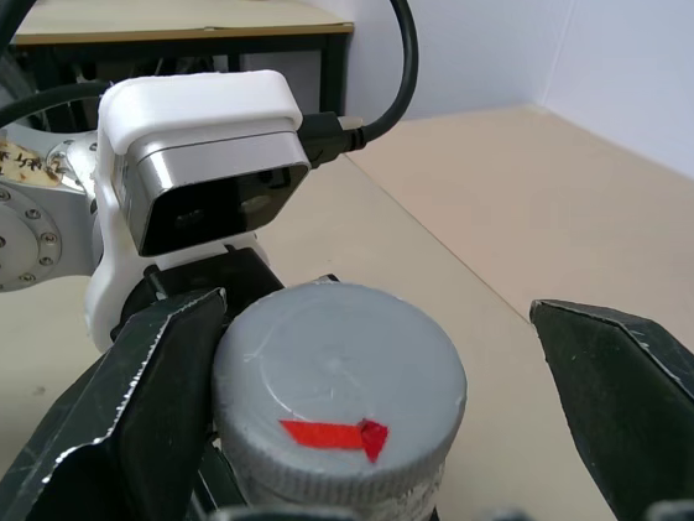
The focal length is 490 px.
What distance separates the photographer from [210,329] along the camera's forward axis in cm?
8.5

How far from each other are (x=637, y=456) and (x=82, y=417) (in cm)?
7.6

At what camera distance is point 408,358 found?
0.292ft

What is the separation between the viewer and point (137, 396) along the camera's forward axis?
0.199 ft

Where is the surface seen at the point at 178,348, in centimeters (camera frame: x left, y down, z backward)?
(2.5, 1.3, -7.1)

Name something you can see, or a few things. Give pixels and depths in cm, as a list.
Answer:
- lid [340, 383]: 8.3 cm

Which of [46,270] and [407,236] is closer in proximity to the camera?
[46,270]

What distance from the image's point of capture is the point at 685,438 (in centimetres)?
6.1

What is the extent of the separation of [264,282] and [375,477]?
0.329 ft

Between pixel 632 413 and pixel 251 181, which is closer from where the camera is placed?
pixel 632 413

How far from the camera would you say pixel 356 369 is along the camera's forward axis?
0.086 metres

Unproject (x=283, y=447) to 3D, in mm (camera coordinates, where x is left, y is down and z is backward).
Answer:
(10, 29, -74)

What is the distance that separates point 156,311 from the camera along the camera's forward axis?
0.247ft

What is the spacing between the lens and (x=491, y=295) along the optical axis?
1.333ft

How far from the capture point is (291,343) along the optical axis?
9.0 centimetres

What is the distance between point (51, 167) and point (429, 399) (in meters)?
0.177

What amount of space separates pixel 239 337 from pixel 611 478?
0.067 meters

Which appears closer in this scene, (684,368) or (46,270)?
(684,368)
